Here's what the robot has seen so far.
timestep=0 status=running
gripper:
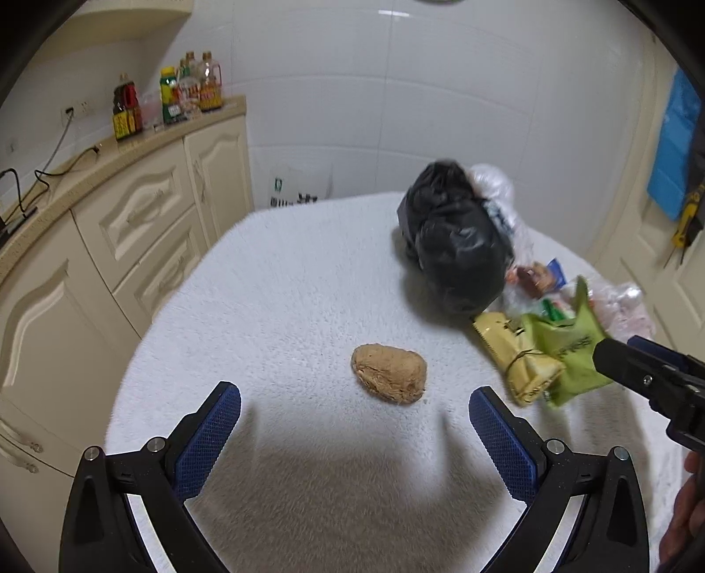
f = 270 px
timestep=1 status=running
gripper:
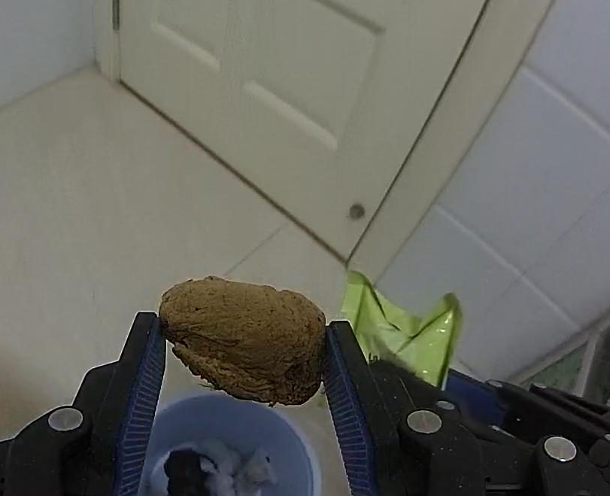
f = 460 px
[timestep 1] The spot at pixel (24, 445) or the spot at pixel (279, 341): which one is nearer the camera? The spot at pixel (24, 445).
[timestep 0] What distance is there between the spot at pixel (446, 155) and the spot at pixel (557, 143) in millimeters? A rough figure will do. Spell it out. Four hundred thirty-one millimetres.
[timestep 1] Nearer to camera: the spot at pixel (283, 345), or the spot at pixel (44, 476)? The spot at pixel (44, 476).
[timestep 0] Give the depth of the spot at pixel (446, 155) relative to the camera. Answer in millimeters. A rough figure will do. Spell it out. Eight hundred forty-two millimetres.
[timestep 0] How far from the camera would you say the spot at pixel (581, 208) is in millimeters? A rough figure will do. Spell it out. Seven hundred eighteen millimetres.
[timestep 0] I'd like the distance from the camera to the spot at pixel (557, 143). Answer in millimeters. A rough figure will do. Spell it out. Six hundred forty millimetres.
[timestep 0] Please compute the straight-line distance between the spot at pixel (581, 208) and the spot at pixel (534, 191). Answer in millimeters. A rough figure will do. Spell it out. Two hundred nine millimetres.
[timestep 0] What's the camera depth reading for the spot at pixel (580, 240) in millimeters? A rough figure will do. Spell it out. Seven hundred eighty-seven millimetres.
